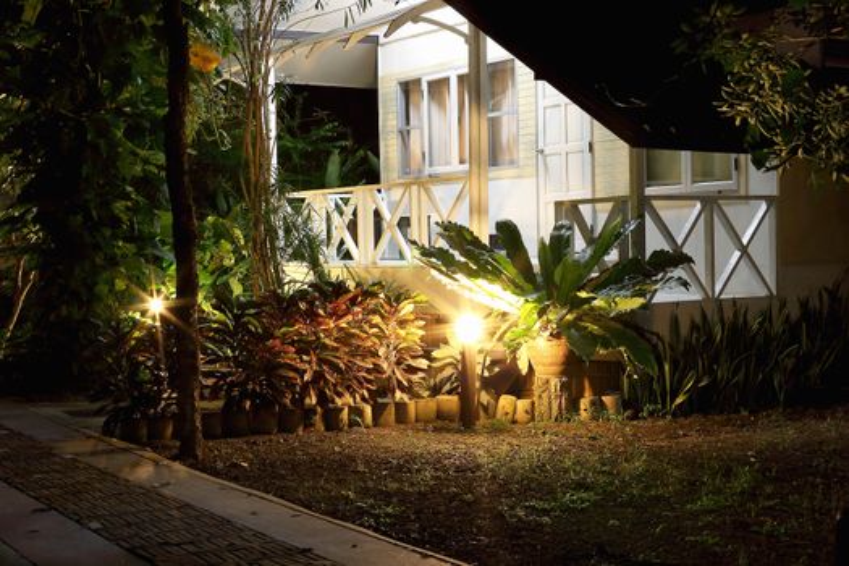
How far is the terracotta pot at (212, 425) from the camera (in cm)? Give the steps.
Endpoints: (212, 410), (212, 439)
Physical span: about 22.7 cm
Span in pixels = 439 - 410 = 29 px
Focal length: about 1270 px
Distance from the camera = focal length * physical span / span in pixels = 1270 * 22.7 / 29 = 994.1 cm
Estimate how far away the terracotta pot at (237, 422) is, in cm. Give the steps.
Endpoints: (235, 407), (235, 436)
Physical span: about 23.3 cm
Span in pixels = 436 - 407 = 29 px
Distance from the camera = focal length * physical span / span in pixels = 1270 * 23.3 / 29 = 1020.4 cm
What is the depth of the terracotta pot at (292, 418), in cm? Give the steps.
Endpoints: (277, 420), (304, 420)
Physical span: about 21.0 cm
Span in pixels = 304 - 277 = 27 px
Distance from the camera = focal length * physical span / span in pixels = 1270 * 21.0 / 27 = 987.8 cm
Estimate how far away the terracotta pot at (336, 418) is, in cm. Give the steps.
Endpoints: (335, 405), (335, 431)
Physical span: about 21.4 cm
Span in pixels = 431 - 405 = 26 px
Distance from the camera = focal length * physical span / span in pixels = 1270 * 21.4 / 26 = 1045.3 cm
